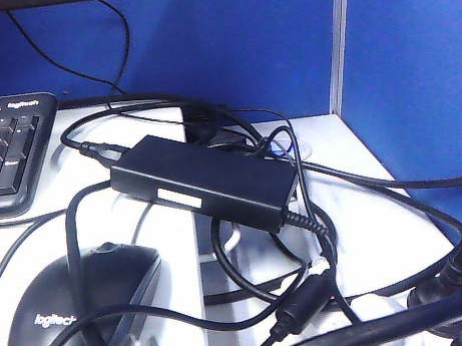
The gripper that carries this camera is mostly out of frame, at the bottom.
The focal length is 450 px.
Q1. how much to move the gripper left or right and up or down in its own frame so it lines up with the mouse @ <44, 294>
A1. Left 59 millimetres, down 85 millimetres

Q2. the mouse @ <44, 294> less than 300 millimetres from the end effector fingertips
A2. Yes

